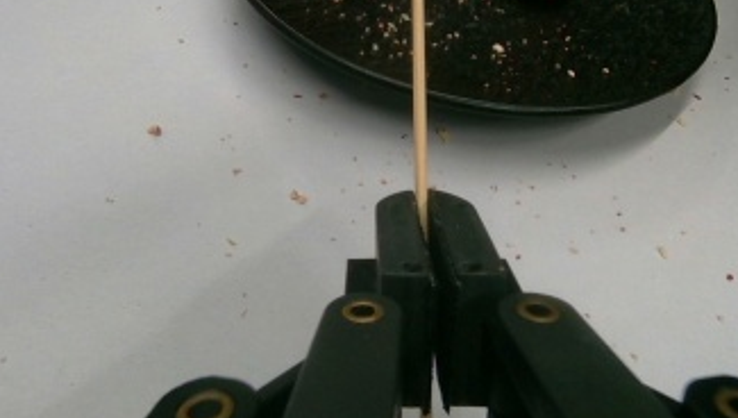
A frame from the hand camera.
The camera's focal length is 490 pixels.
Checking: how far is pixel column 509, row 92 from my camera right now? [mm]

163 mm.

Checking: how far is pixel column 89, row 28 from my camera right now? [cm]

18.9 cm.

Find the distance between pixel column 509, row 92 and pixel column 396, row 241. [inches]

3.8 in.

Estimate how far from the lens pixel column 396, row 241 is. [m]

0.087 m.

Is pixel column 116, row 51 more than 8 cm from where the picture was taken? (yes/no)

Yes.

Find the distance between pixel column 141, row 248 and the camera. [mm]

138 mm.

